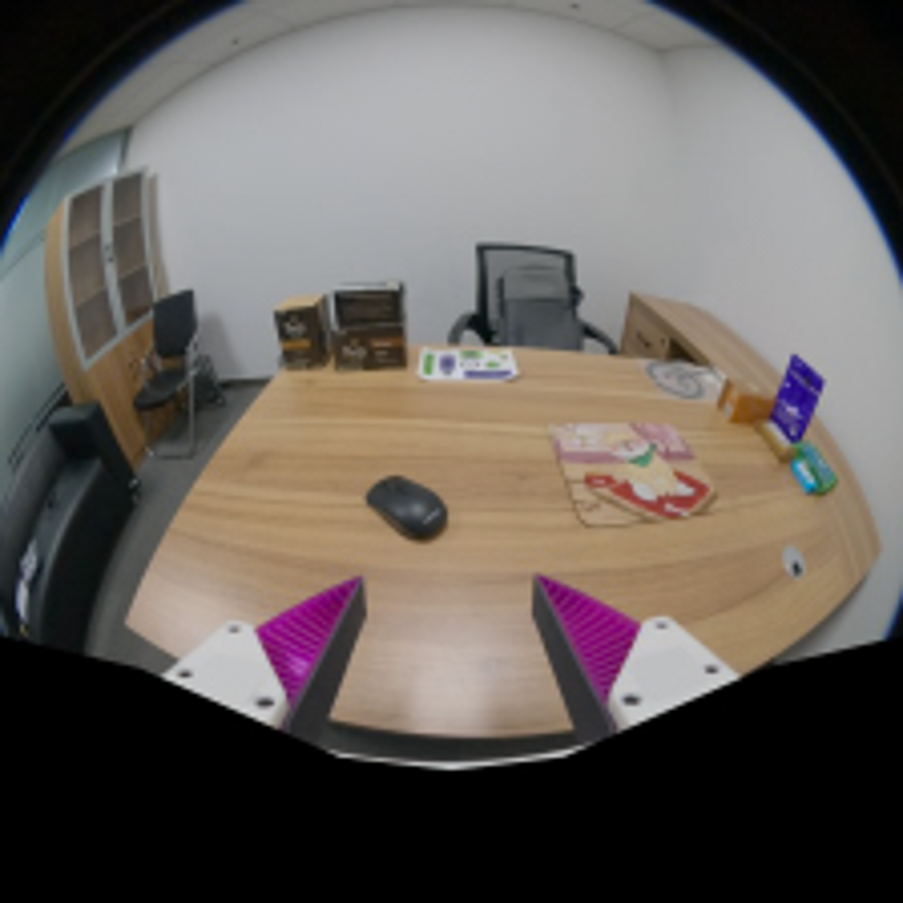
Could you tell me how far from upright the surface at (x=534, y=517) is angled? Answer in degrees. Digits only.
90
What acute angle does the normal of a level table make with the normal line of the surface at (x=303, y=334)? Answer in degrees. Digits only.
90
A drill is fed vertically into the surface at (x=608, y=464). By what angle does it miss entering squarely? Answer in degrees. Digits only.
1
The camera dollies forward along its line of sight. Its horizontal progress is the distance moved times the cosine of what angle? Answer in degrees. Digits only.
41
